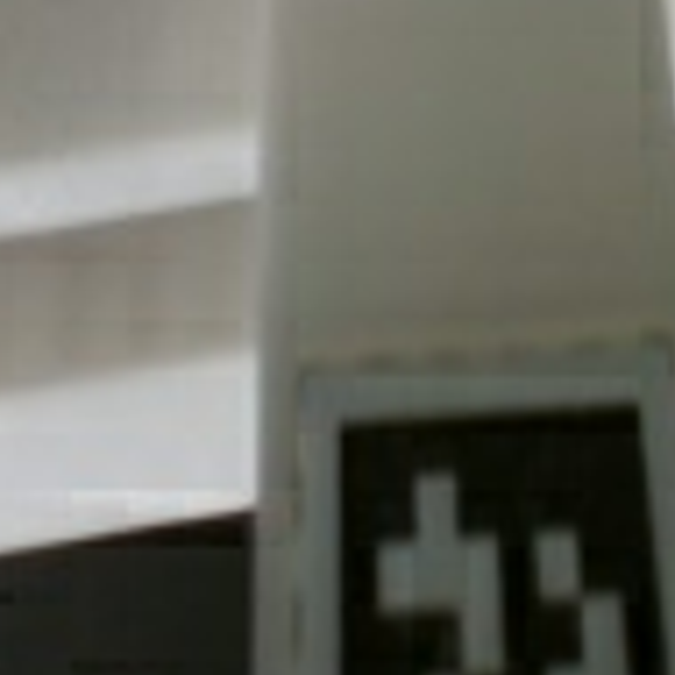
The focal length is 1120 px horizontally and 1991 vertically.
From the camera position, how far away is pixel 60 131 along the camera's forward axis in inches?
5.49

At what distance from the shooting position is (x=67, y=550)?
0.716 ft

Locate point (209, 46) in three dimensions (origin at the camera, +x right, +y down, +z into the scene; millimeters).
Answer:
(-16, -21, 142)

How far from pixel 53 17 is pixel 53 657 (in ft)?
0.36

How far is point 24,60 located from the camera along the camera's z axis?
0.14m

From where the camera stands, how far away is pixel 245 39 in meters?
0.14

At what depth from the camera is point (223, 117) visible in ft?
0.45

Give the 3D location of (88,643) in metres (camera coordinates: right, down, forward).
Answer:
(-0.050, 0.034, 0.234)

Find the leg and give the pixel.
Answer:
(486, 266)

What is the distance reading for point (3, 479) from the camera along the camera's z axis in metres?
0.16

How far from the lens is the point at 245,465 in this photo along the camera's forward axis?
16.2 centimetres

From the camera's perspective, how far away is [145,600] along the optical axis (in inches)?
8.92

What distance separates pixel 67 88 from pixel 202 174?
0.02m
